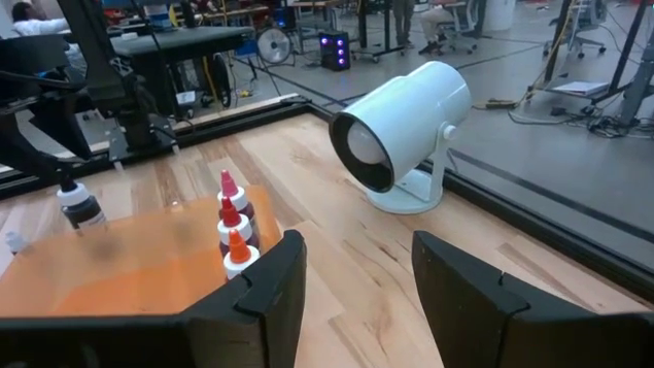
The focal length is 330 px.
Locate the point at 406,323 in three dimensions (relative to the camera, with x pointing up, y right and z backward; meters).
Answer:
(-0.126, 0.072, -0.300)

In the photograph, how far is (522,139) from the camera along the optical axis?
8.182 feet

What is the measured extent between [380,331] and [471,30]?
5.176 meters

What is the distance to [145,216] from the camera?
0.369 meters

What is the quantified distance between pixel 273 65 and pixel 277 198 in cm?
458.2

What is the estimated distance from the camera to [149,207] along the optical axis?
51.1 cm

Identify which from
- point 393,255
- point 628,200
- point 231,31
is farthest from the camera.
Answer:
point 628,200

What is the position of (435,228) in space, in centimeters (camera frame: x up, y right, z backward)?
(-5.4, 13.2, -40.5)

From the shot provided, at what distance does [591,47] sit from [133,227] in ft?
16.042

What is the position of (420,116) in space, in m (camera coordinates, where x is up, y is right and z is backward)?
(0.074, 0.103, -0.366)

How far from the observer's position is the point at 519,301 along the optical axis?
6.1cm

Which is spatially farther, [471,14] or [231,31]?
[471,14]

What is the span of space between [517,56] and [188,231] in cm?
471.1

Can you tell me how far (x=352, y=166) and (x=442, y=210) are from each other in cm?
13.0

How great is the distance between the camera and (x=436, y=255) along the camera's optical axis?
8.6 cm

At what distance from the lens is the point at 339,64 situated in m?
4.230

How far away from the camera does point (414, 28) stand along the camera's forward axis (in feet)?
15.925

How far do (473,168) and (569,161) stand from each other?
24.60 inches

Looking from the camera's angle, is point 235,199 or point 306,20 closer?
point 235,199

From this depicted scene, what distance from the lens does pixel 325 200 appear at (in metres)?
0.482

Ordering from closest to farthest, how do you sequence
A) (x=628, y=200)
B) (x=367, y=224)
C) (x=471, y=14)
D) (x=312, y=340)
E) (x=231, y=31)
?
(x=312, y=340), (x=367, y=224), (x=231, y=31), (x=628, y=200), (x=471, y=14)

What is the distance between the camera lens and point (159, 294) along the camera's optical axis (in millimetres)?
357

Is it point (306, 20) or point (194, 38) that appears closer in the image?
point (194, 38)
